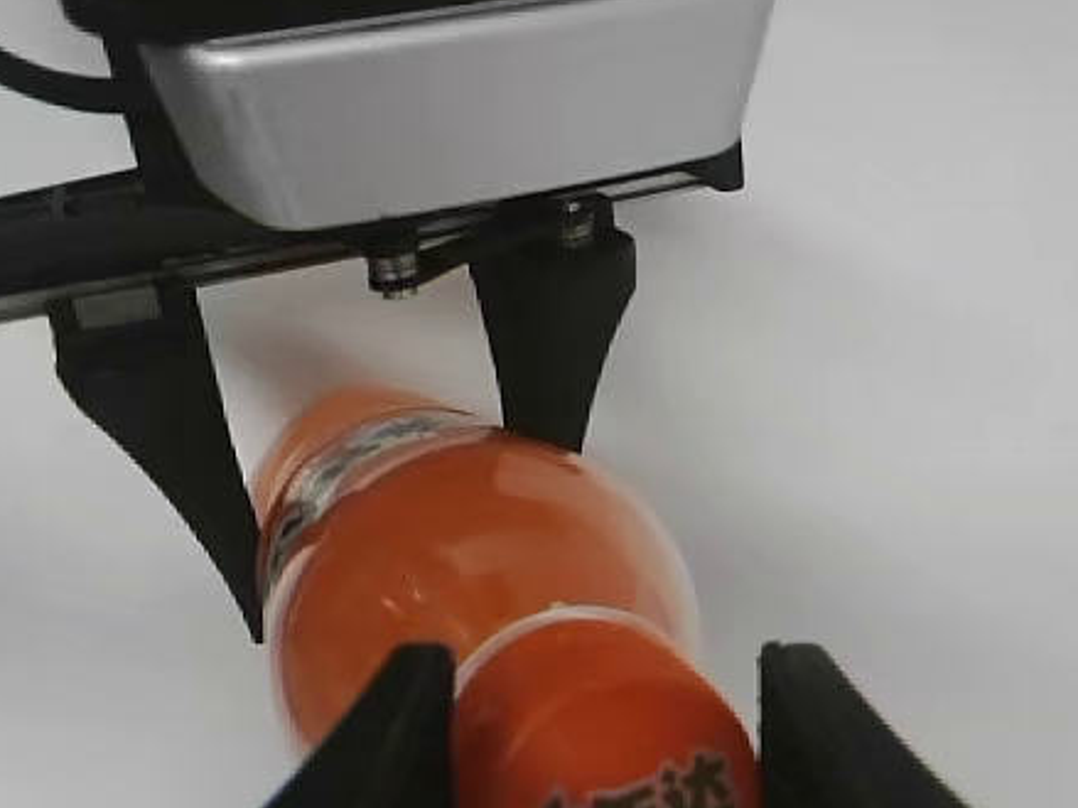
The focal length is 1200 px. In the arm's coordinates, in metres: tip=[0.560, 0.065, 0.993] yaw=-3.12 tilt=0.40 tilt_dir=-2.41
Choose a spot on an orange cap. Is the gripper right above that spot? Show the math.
Orange cap: at (607, 769)
Spot straight below the gripper: (610, 743)
Gap right in the image ≈ -0.004 m
Gap up in the image ≈ 0.001 m
Image right, in the arm's axes = (cos(yaw), sin(yaw)) = (cos(-3.12), sin(-3.12)) = (-1.000, -0.022)
Image up, in the arm's axes = (-sin(yaw), cos(yaw)) = (0.022, -1.000)
Move = gap right × image right + gap up × image up = -0.004 × (-1.000, -0.022) + 0.001 × (0.022, -1.000) = (0.004, -0.001) m
Target = tip + move = (0.560, 0.065) + (0.004, -0.001) = (0.564, 0.064) m
Length of the move = √(0.004² + (-0.001)²) = 0.004 m
Lined up (within 0.02 m)? 0.004 < 0.02, so yes
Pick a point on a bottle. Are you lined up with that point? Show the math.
Bottle: at (416, 524)
Spot straight below the gripper: (610, 743)
Gap right in the image ≈ -0.012 m
Gap up in the image ≈ 0.015 m
Image right, in the arm's axes = (cos(yaw), sin(yaw)) = (cos(-3.12), sin(-3.12)) = (-1.000, -0.022)
Image up, in the arm's axes = (-sin(yaw), cos(yaw)) = (0.022, -1.000)
Move = gap right × image right + gap up × image up = -0.012 × (-1.000, -0.022) + 0.015 × (0.022, -1.000) = (0.012, -0.015) m
Target = tip + move = (0.560, 0.065) + (0.012, -0.015) = (0.572, 0.050) m
Length of the move = √(0.012² + (-0.015)²) = 0.019 m
Lined up (within 0.02 m)? 0.019 < 0.02, so yes
